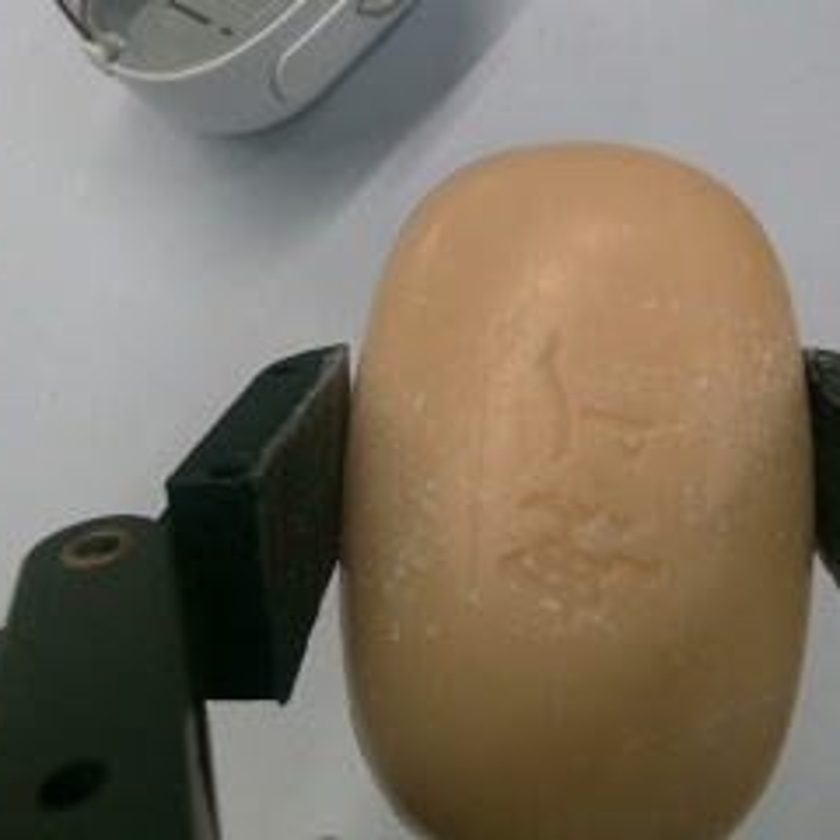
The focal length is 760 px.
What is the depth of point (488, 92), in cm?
24.9
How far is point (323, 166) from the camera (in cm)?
24.6
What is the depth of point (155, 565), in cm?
6.9
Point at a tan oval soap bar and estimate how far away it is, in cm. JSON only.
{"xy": [579, 470], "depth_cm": 8.3}
